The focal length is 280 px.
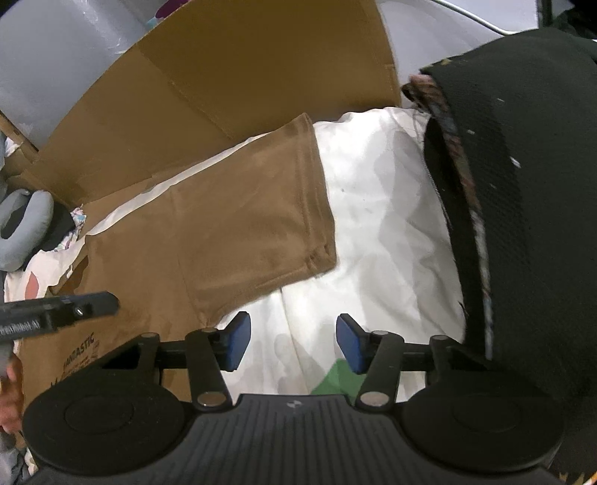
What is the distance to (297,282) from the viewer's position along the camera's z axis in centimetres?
21.1

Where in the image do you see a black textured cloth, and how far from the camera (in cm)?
[522,187], 7.3 cm

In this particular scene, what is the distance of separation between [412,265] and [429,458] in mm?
152

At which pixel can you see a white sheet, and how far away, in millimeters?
(373, 209), 212 millimeters

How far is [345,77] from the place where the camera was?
9.75 inches

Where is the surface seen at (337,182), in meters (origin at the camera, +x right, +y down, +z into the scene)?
(0.034, -0.063, 0.236)

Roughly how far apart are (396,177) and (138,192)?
464 mm

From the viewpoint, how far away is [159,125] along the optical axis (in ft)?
1.148

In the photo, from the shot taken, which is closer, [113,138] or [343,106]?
[343,106]

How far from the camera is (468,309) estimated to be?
0.151m

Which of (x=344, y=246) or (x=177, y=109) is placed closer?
(x=344, y=246)

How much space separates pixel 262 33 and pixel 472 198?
24.5cm

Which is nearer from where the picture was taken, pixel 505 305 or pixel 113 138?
pixel 505 305

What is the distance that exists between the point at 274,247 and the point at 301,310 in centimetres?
6.4

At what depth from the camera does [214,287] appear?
0.792 feet

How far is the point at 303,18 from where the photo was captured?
187mm

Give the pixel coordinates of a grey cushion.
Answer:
(22, 228)

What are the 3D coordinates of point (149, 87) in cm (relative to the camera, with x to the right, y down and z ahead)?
(-19.8, -22.4, 28.3)

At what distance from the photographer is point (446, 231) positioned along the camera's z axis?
0.590ft

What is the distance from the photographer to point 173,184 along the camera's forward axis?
14.81 inches
